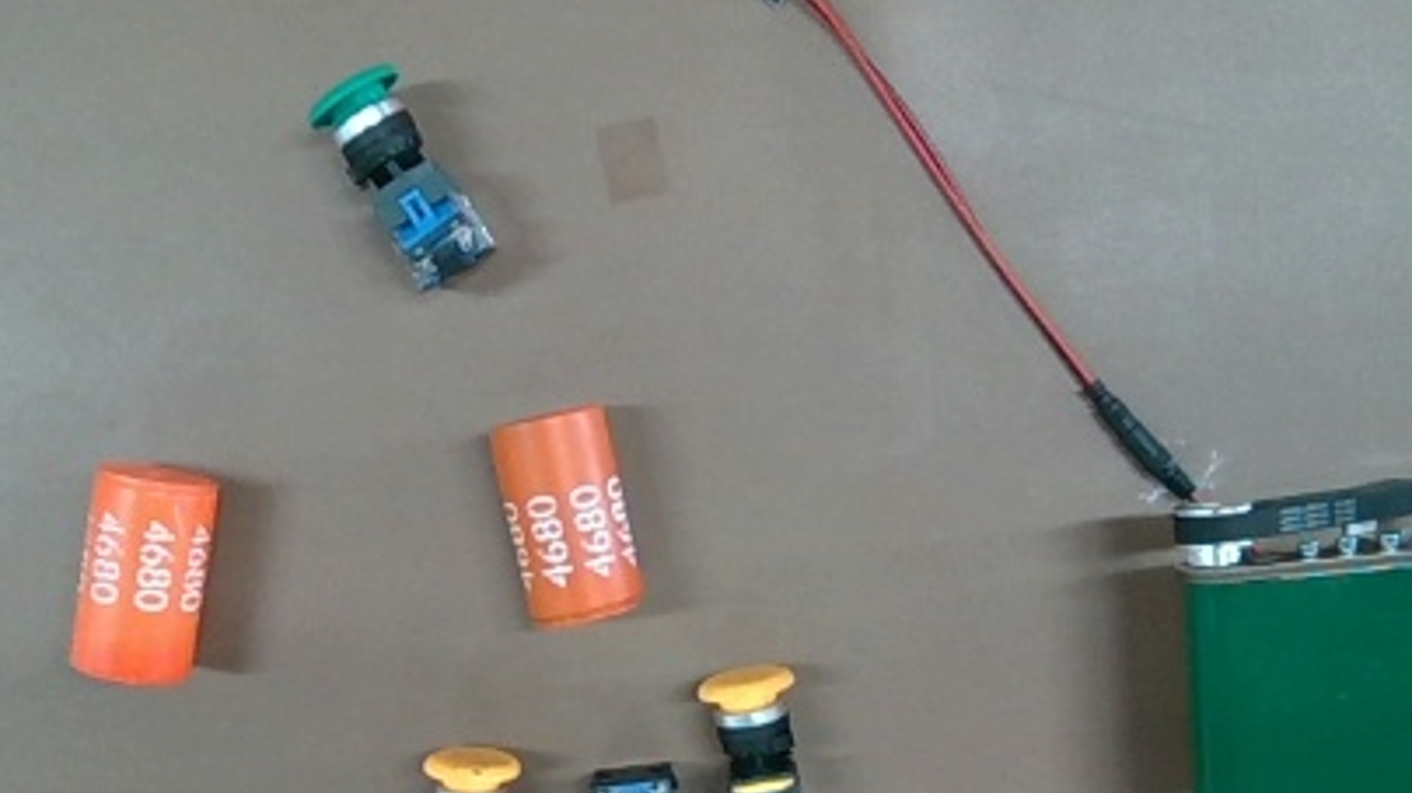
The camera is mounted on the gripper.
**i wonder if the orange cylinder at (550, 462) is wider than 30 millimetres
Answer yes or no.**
yes

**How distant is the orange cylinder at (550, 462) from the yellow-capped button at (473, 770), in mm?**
127 millimetres

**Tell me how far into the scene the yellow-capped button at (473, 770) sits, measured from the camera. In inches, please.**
21.1 inches

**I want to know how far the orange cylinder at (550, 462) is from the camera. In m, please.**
0.507 metres

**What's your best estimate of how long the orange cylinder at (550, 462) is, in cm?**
7.7 centimetres

